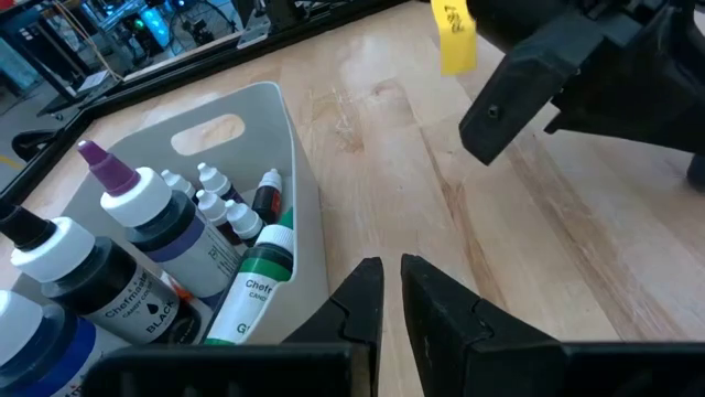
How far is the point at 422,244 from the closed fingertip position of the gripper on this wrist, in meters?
0.105

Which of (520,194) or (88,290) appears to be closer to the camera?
(88,290)

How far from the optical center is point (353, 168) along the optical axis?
11.02 inches

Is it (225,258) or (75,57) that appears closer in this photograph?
(225,258)

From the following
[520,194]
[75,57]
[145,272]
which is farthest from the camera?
[75,57]

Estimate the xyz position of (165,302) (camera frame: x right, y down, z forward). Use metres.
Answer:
(-0.103, 0.054, 0.193)

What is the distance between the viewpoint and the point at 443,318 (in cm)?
7.0

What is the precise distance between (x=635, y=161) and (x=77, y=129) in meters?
0.697

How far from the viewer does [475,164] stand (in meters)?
0.241

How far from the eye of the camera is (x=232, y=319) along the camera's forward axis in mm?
167

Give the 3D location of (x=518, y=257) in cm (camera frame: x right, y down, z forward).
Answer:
(8.5, 2.9, 18.6)

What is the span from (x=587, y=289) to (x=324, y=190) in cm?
17.8

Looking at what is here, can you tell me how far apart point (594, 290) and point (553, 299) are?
0.059ft

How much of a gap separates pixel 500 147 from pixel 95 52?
15.593 feet

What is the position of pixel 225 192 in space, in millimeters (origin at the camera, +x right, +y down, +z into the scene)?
(-93, -7, 255)

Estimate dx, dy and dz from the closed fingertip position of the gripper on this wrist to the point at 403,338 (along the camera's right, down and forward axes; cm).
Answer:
(1.4, 4.8, 6.6)

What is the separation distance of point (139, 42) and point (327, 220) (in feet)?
15.786

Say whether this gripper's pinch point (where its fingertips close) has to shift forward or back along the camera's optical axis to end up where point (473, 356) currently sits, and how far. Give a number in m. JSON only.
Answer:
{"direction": "back", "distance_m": 0.052}

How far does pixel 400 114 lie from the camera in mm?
312

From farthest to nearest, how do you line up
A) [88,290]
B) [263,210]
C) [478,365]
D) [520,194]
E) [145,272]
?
1. [263,210]
2. [520,194]
3. [145,272]
4. [88,290]
5. [478,365]

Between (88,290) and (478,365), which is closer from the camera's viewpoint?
(478,365)

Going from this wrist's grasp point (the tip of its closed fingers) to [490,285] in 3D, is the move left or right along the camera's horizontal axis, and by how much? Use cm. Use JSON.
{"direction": "right", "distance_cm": 5.8}

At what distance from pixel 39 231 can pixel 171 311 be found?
0.243 feet

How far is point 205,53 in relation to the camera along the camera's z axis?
1.891 ft

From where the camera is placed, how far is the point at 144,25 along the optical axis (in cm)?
389.5

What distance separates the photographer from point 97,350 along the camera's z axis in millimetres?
151

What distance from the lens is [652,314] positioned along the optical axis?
14.9 centimetres
